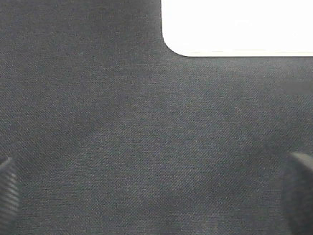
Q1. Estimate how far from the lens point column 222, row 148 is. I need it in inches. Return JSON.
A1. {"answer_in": 13.9}

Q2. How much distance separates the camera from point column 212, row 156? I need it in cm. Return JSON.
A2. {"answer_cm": 35.0}

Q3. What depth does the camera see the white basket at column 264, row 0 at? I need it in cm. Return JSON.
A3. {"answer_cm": 32.0}

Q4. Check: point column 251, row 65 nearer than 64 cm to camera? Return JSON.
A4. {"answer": true}

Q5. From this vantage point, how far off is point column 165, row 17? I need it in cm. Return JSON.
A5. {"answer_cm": 36.1}

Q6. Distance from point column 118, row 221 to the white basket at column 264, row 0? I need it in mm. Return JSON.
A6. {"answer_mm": 234}

